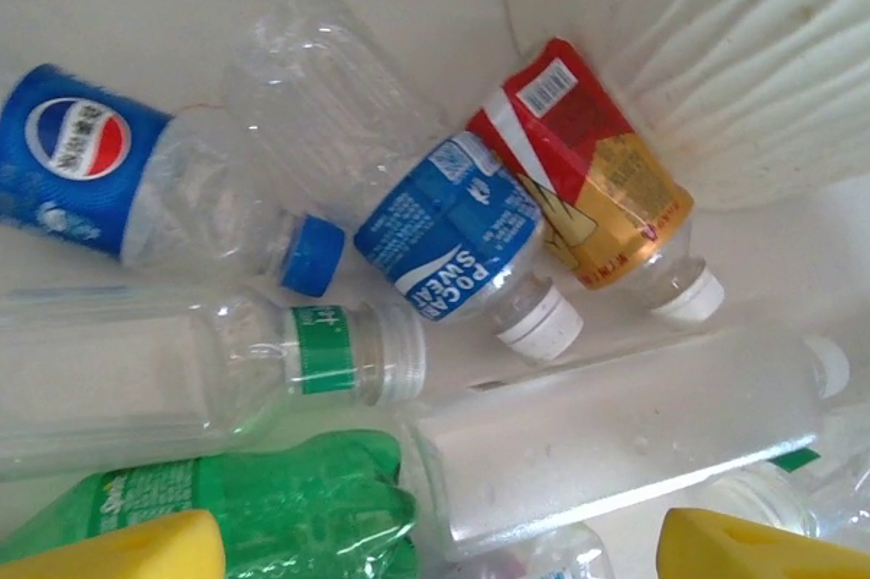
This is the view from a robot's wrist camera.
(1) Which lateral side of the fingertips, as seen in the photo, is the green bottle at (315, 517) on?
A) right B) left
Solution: B) left
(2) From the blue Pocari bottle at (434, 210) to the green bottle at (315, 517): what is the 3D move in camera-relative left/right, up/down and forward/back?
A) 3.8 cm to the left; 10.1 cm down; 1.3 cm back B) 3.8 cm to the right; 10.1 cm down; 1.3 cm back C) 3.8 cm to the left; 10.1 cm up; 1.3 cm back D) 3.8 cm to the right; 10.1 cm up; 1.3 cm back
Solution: A) 3.8 cm to the left; 10.1 cm down; 1.3 cm back
